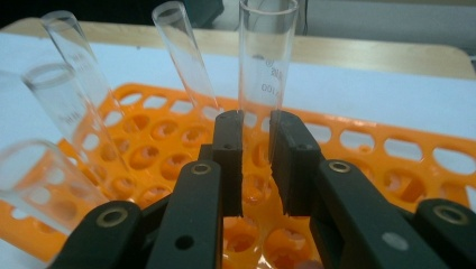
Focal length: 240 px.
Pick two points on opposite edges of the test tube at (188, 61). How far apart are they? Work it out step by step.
Actual size ≈ 1.4 cm
Edge pixels: (175, 66), (200, 57)
Size in pixels = √((200 - 175)² + (66 - 57)²) = 27 px
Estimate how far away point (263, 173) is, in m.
0.096
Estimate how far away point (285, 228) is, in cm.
10.5
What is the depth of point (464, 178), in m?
0.111
